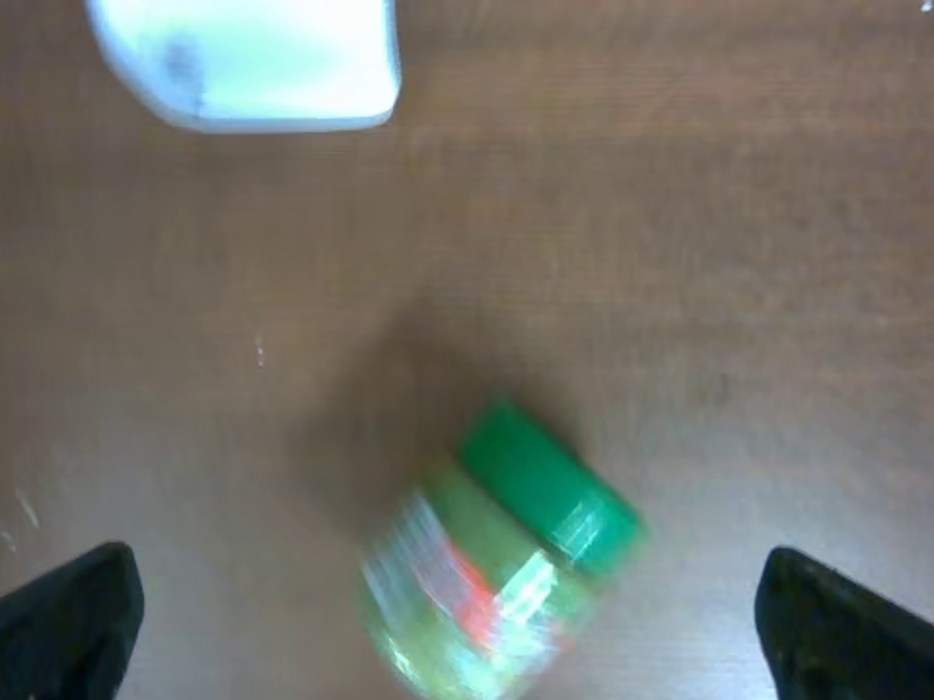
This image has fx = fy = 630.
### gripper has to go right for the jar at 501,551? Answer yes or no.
Yes.

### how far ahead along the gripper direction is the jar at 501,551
Estimated 8.4 centimeters.

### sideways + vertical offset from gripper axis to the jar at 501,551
You'd move 1.7 centimeters right and 7.1 centimeters down.

